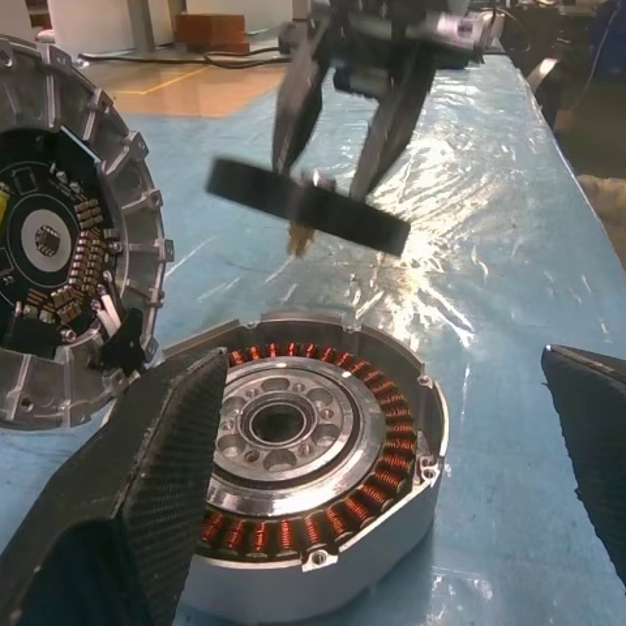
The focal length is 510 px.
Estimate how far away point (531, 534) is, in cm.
14.2
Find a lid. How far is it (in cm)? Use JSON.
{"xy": [42, 251], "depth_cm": 12.2}
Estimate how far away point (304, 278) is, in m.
0.26
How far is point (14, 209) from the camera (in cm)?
11.5
